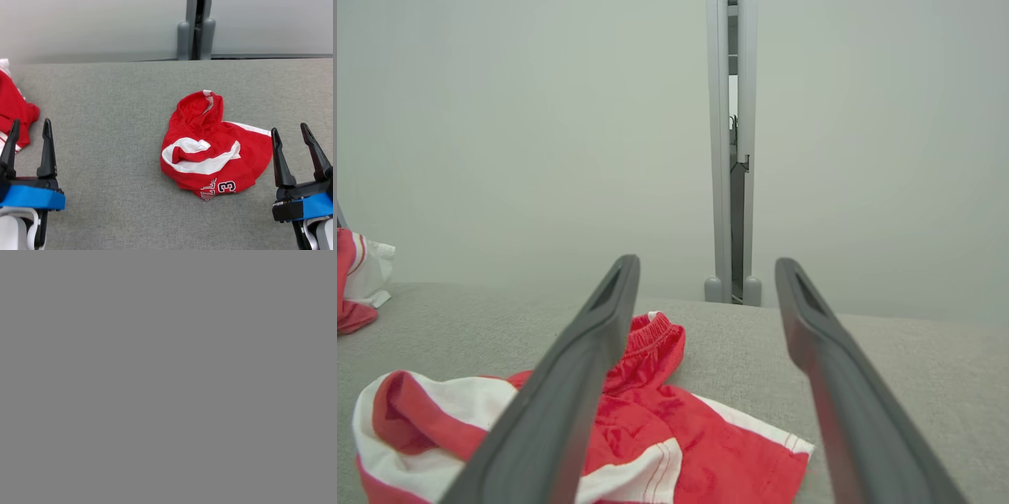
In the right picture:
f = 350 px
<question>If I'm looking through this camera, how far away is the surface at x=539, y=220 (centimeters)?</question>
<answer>roughly 82.0 centimetres</answer>
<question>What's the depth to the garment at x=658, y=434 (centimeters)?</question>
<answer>roughly 20.7 centimetres</answer>
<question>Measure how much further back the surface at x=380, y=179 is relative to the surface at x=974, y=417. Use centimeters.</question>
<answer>roughly 70.4 centimetres</answer>
